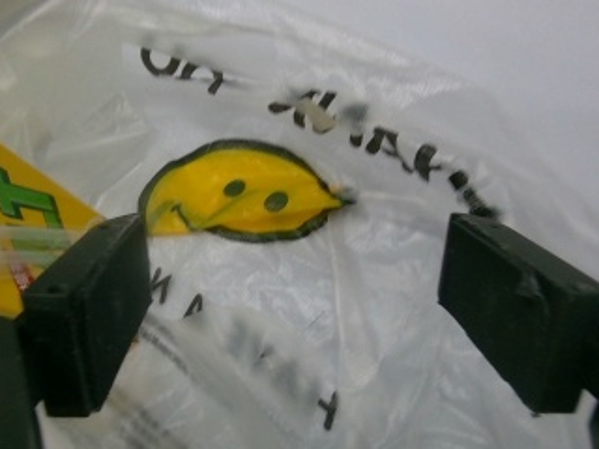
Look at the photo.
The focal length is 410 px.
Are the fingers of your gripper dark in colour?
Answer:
Yes, your gripper fingers are black.
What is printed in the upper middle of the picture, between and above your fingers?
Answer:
A yellow smiley face
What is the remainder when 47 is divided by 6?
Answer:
The remainder is 5.
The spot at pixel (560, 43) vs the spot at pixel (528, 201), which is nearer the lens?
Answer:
The spot at pixel (528, 201)
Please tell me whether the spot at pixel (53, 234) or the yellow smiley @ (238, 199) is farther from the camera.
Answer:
The yellow smiley @ (238, 199)
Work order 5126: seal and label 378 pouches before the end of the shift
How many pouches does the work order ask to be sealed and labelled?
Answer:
378 pouches
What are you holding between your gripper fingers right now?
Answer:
Nothing, the fingers are open
